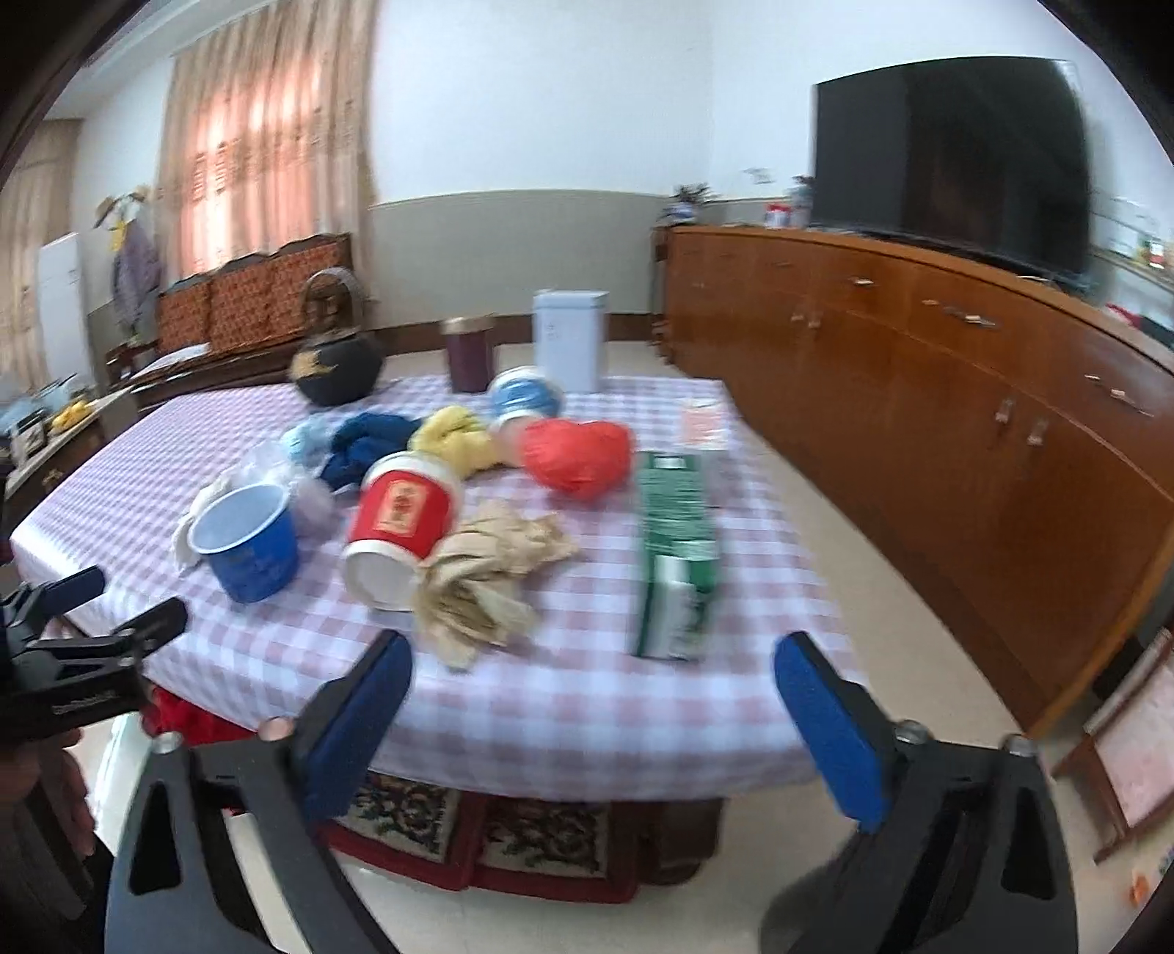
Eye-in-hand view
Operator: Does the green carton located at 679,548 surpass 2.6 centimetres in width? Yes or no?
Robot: yes
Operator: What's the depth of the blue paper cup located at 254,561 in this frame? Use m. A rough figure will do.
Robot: 0.23 metres
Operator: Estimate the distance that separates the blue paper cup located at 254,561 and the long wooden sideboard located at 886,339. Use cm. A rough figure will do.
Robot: 122 centimetres
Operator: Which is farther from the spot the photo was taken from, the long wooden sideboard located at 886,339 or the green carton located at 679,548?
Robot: the long wooden sideboard
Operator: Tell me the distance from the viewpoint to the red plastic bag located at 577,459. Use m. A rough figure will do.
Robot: 0.31 metres
